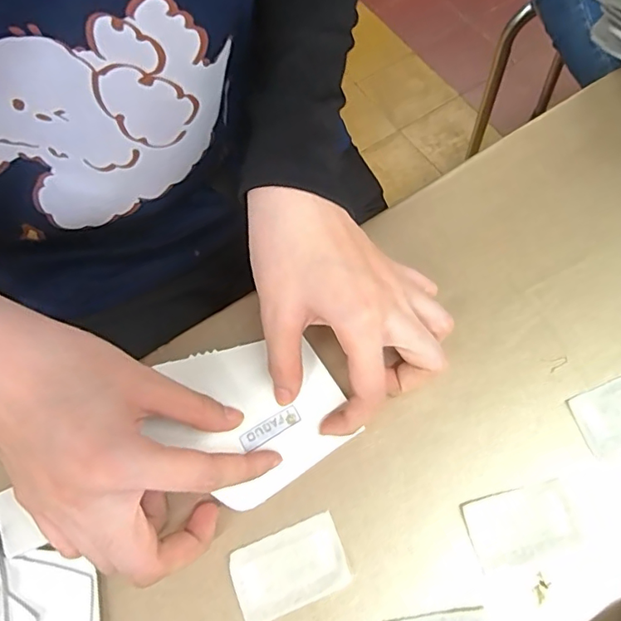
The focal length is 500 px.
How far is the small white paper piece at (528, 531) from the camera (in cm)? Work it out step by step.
Opposite edges: (470, 544), (578, 512)
Physical size ≈ 5.7 cm
Size in the image = √((578 − 470)² + (544 − 512)²) = 113 px
Distance from the camera = focal length × physical size ÷ size in the image = 500 × 5.7 ÷ 113 = 25.2 cm
